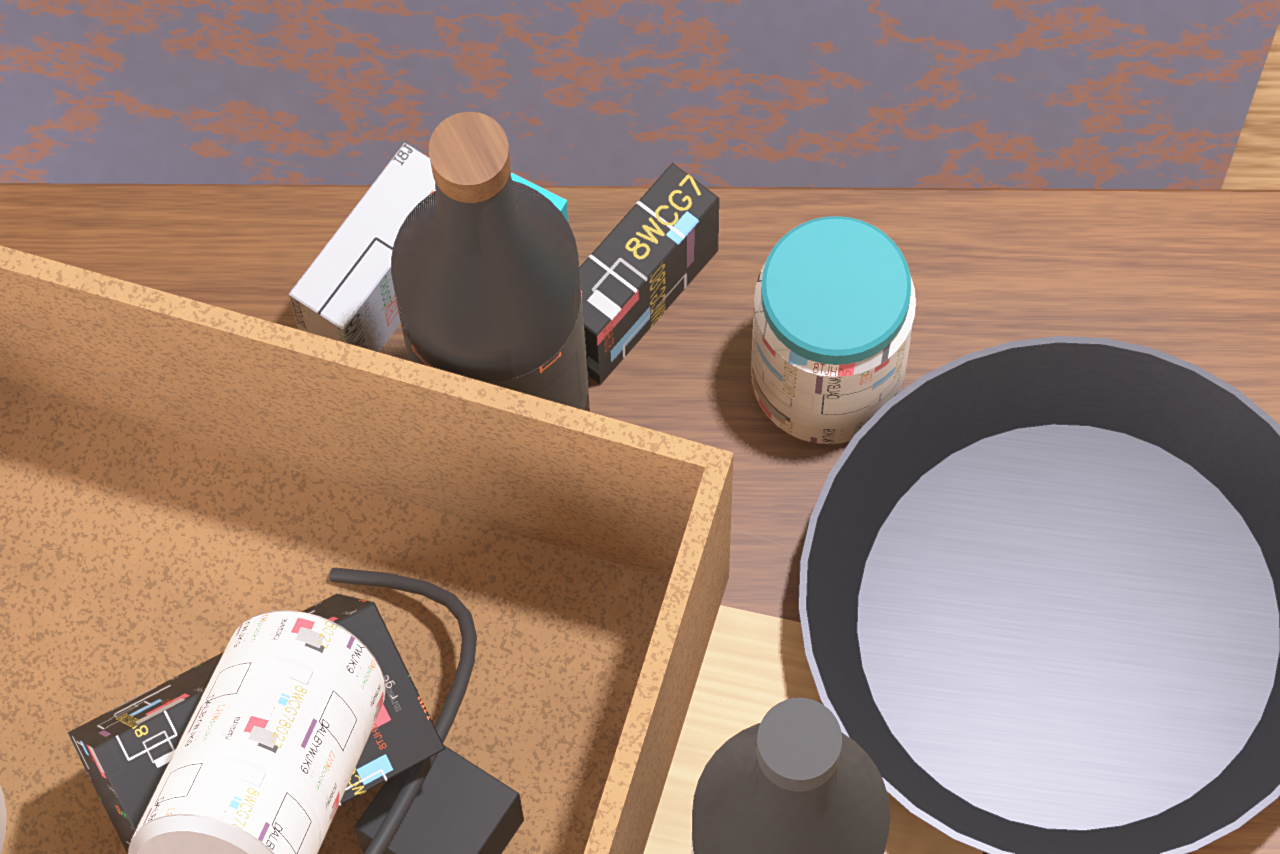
How far from the camera would you say point <618, 267> is in m? Round it. Just the number. -> 1.6
Any idea how far the box at <645, 266> is from the jar at <831, 328> in m? Round it. Just the number. -> 0.1
Tell me how far into the scene the box at <645, 266> sits, measured from the camera. Report lengths in m. Round it. Just the number. -> 1.6
At what distance from the camera does point <418, 661> appear in m? Round it. Just the number. -> 1.6
